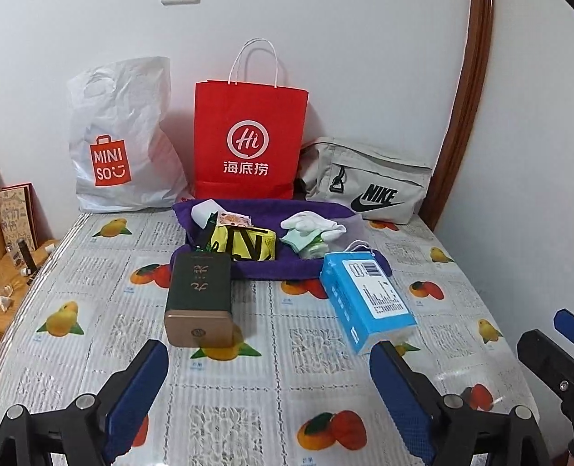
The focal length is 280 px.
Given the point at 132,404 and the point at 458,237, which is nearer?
the point at 132,404

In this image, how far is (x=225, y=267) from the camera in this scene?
36.6cm

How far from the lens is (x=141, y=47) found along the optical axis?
490 millimetres

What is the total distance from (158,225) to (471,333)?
64.9cm

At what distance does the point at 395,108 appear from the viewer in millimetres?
692

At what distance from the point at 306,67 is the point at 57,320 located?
0.725m

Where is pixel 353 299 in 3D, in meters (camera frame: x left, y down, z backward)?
(-0.091, 0.088, -0.364)

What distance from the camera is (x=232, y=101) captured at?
514 millimetres

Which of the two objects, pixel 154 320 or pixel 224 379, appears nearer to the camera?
pixel 224 379

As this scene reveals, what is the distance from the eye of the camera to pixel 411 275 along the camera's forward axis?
0.531 meters

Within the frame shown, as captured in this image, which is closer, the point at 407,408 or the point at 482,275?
the point at 407,408

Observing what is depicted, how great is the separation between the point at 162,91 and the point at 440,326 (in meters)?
0.662

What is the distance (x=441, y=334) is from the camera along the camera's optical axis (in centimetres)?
40.7

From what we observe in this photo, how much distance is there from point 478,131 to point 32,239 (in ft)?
4.592

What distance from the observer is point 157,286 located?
1.282ft

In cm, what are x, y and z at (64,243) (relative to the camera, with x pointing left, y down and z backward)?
(43.9, 0.6, -42.7)

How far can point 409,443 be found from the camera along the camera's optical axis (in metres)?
0.065

